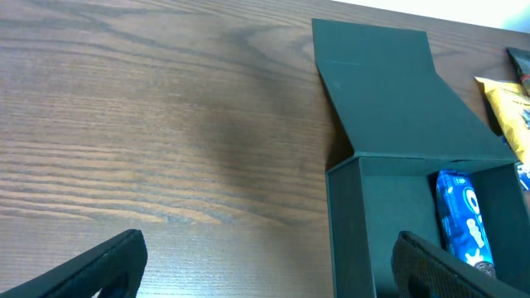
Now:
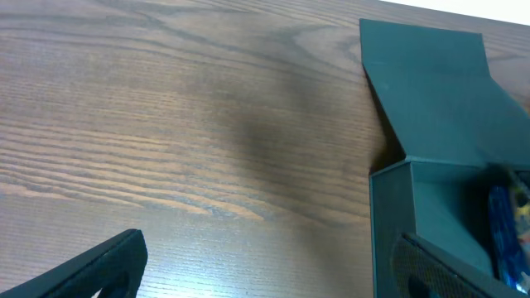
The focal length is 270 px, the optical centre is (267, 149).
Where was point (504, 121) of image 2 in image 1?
[446, 113]
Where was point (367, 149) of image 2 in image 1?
[322, 146]
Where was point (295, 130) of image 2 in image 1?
[250, 131]
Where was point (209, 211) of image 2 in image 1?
[164, 218]
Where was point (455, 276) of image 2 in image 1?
on the gripper
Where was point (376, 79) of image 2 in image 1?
[328, 77]
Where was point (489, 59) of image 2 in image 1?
[434, 55]
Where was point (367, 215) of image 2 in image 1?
[324, 211]
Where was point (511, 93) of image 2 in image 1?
[454, 86]
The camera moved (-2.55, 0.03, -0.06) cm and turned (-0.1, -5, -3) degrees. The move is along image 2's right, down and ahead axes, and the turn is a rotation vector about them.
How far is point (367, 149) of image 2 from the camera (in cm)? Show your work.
Match in image 1: (322, 146)
Lens distortion: small
Without the rotation = (322, 146) rotated by (0.1, 5, 3) degrees = (347, 149)
Shift in x = 347 − 367 = -20 px
Pixels from centre = 347 − 267 = 80 px
Depth = (focal length × move right − pixels from centre × move ahead) / shift = (270 × (-2.55) − 80 × (-0.06)) / (-20) = (-688.5 − (-4.8)) / (-20) = -683.7 / (-20) = 34.2 cm
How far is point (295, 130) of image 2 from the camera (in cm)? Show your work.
Match in image 1: (250, 131)
Lens distortion: small
Without the rotation = (250, 131) rotated by (0.1, 5, 3) degrees = (275, 130)
Shift in x = 275 − 295 = -20 px
Pixels from centre = 275 − 267 = 8 px
Depth = (focal length × move right − pixels from centre × move ahead) / shift = (270 × (-2.55) − 8 × (-0.06)) / (-20) = (-688.5 − (-0.48)) / (-20) = -688.02 / (-20) = 34.4 cm
